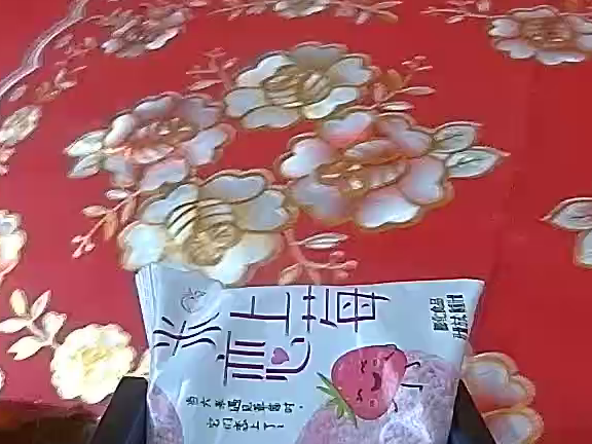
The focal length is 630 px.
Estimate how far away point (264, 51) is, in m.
0.28
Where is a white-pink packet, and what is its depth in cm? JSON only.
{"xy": [299, 409], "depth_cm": 10.5}
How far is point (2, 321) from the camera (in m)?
0.22
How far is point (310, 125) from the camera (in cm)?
23.7
